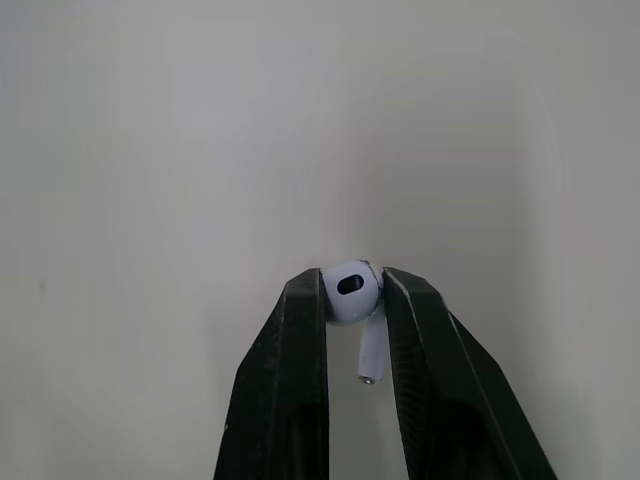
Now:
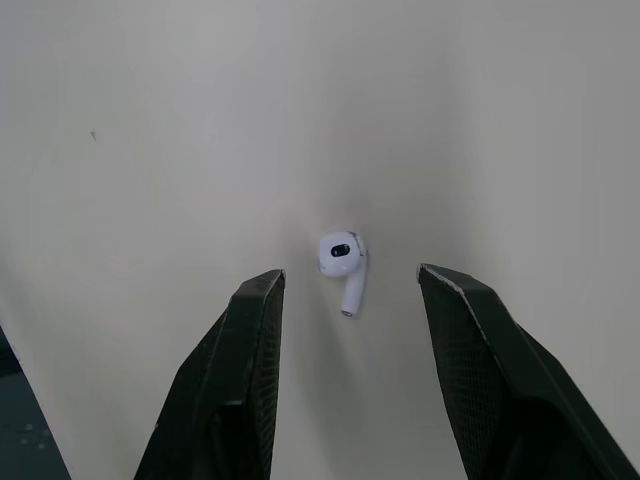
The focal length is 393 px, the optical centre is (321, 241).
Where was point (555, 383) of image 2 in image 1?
on the gripper
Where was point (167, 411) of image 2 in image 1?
on the gripper
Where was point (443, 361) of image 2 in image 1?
on the gripper
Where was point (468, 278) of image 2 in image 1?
on the gripper
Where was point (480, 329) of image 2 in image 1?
on the gripper
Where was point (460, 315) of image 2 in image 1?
on the gripper
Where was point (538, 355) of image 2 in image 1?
on the gripper
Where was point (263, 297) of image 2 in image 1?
on the gripper
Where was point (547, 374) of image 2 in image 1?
on the gripper
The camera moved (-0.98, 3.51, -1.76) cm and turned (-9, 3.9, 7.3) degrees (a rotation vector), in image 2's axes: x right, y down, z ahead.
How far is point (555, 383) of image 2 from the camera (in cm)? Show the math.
In image 1: it moves with the camera, so can't triangulate
Depth ~ 6.1 cm
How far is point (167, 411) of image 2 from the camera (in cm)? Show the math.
In image 1: it moves with the camera, so can't triangulate
Depth ~ 6.0 cm
